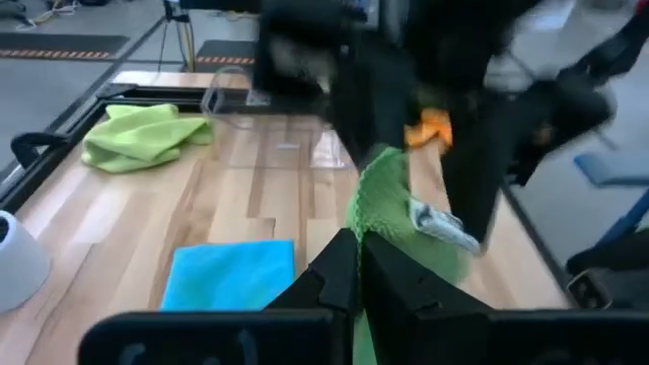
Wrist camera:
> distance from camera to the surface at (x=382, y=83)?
About 14.0 cm.
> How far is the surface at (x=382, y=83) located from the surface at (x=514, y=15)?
Straight line: 7.3 cm.
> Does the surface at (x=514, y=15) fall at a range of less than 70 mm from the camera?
No.
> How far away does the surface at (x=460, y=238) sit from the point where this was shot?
13.2 cm, roughly.
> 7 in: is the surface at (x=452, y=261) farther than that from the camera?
No.
